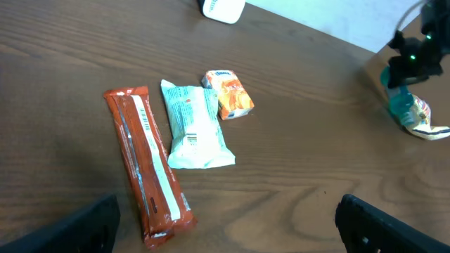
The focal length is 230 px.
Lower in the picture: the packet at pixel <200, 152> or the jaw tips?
the jaw tips
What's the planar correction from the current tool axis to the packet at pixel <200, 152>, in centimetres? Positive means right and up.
(-2.7, -6.2)
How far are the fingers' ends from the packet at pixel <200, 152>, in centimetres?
15.7
